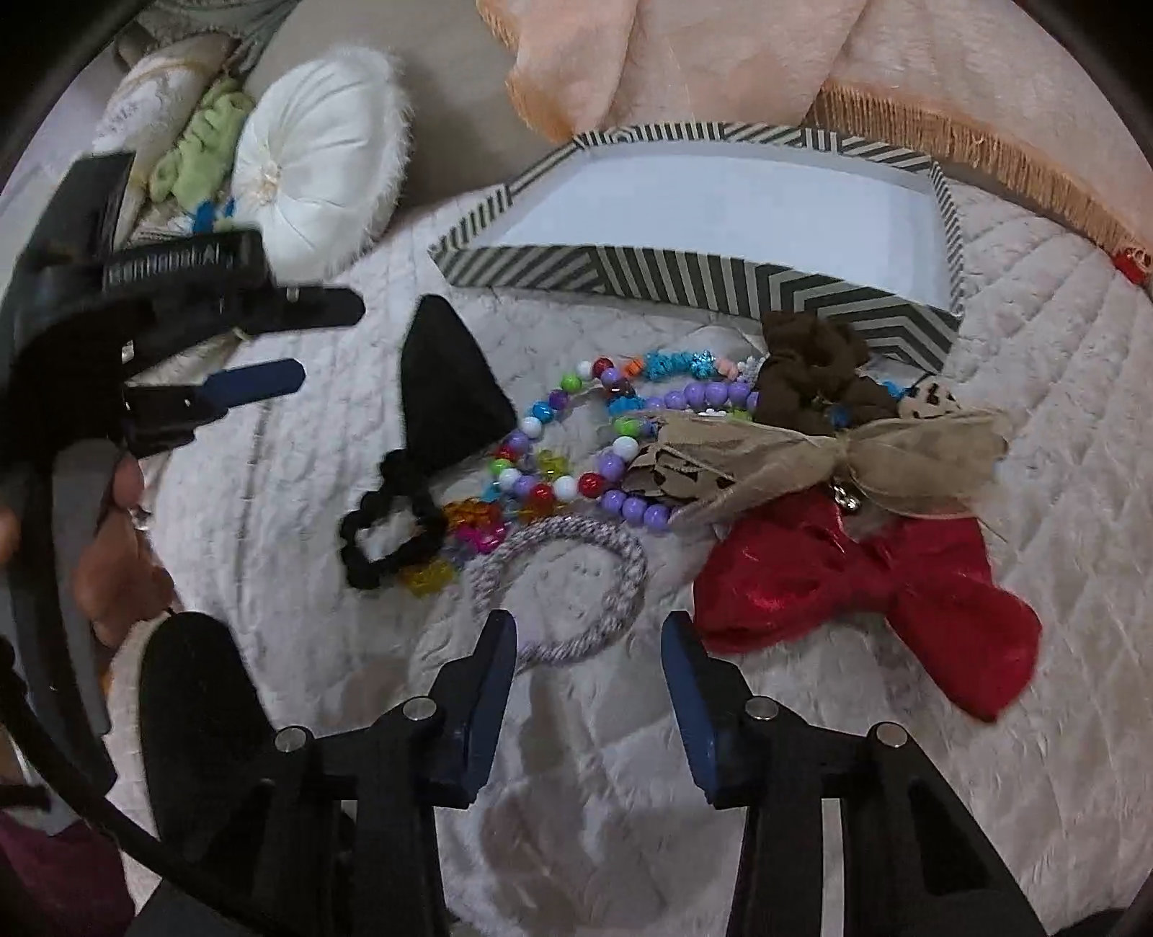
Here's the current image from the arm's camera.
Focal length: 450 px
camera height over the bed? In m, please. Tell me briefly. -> The camera is at 0.140 m.
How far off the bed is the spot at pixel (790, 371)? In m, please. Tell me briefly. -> Its height is 0.019 m.
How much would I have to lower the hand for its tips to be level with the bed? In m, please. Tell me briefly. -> The drop is 0.016 m.
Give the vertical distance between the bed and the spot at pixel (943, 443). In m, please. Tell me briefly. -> It's 0.032 m up.
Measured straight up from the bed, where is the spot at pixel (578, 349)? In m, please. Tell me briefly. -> Its height is 0.000 m.
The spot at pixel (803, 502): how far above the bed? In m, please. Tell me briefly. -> It's 0.017 m up.
